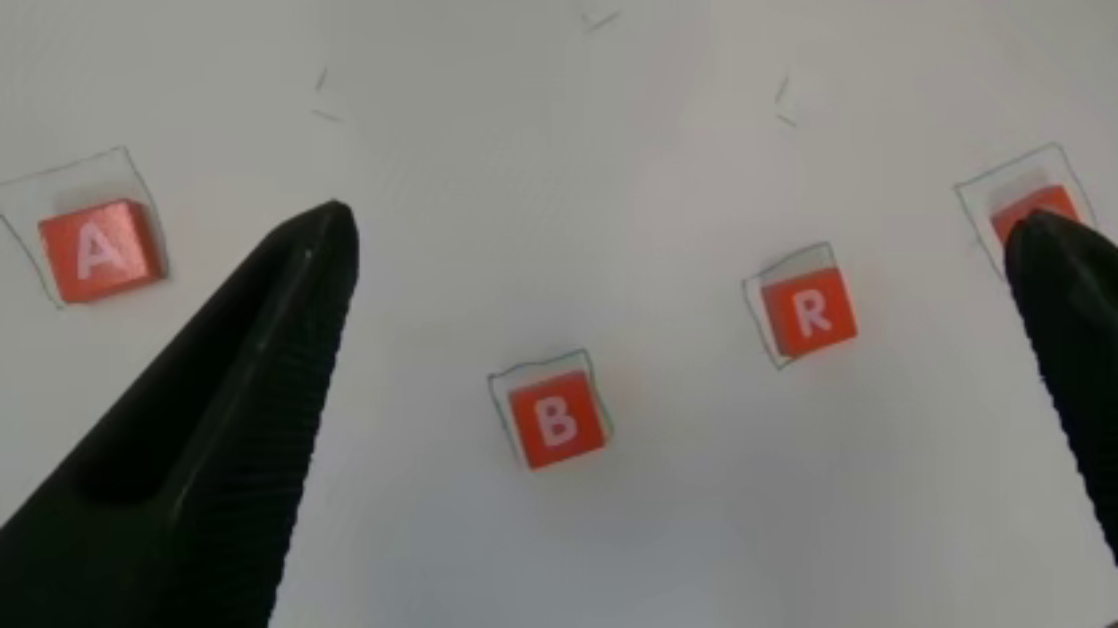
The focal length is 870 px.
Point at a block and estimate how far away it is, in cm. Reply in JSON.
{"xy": [103, 253], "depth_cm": 29.5}
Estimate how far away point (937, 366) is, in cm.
37.0
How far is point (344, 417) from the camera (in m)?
0.322
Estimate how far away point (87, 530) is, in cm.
7.4
